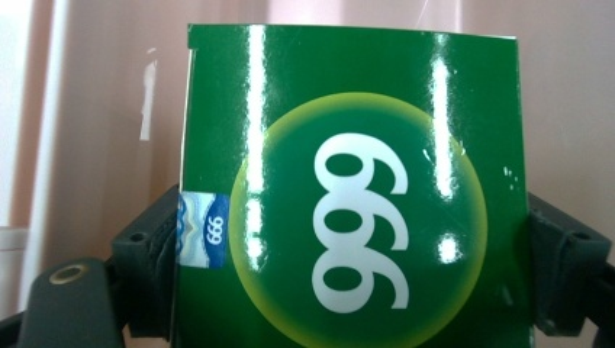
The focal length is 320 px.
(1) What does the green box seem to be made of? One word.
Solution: Cardboard
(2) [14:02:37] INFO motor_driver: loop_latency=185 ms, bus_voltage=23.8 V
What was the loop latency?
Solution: 185 ms
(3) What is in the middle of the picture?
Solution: It is a green box with a round yellow-green emblem and white numerals.
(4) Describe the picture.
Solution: A green box marked 666 sits between two dark gripper fingers, with a pale pinkish surface behind it.
(5) Looking at this photo, what's the depth of the carton near (348, 218)? No need to be exact. Reply in plain English.
Solution: About 3 inches from the camera.
